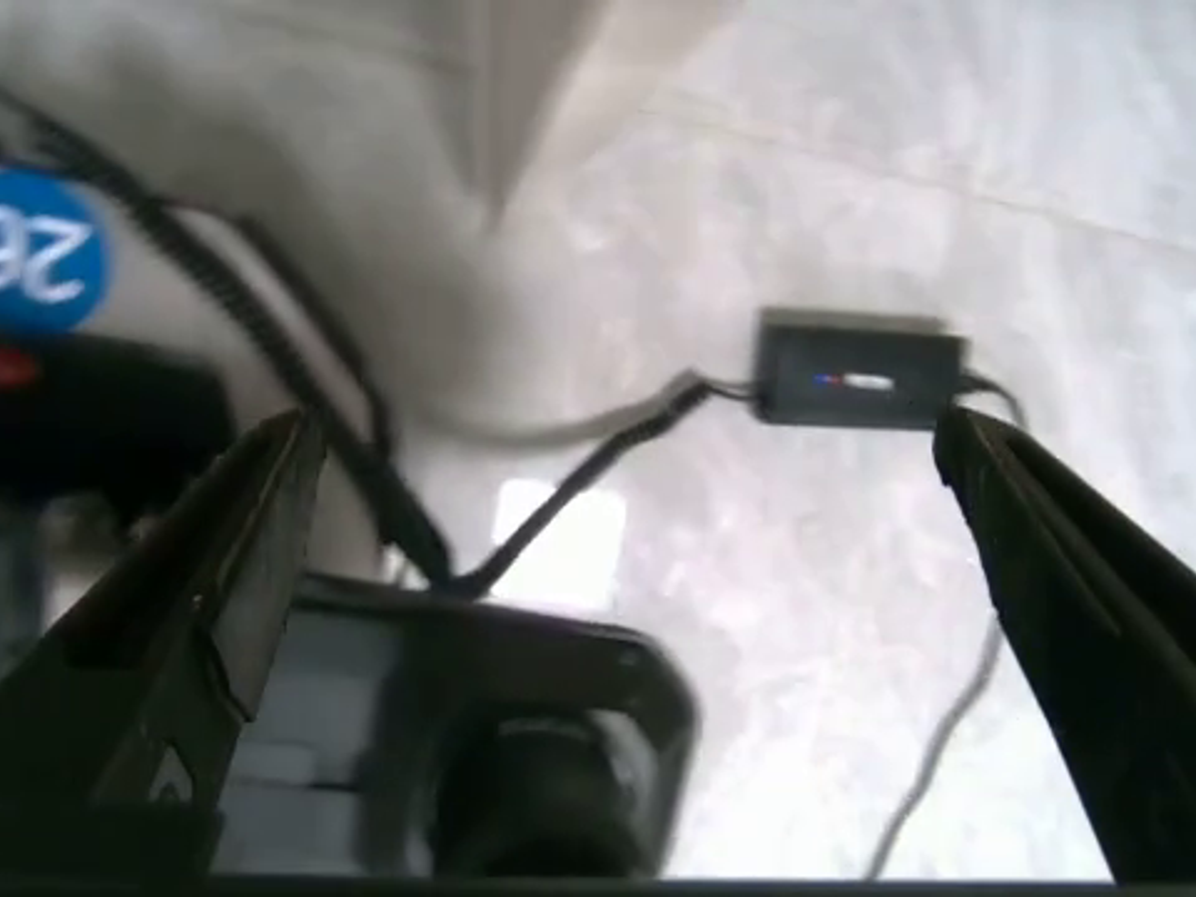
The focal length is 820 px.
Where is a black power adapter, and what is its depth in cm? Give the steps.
Location: (845, 374)
Opposite edges: (755, 369), (961, 382)
Apparent size = sqrt((961 - 755)^2 + (382 - 369)^2) = 206 px
True size: about 21.5 cm
Depth = focal length * true size / apparent size = 820 * 21.5 / 206 = 85.6 cm
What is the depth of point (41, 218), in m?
0.498
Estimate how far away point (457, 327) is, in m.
0.791
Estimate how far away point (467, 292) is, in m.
0.783
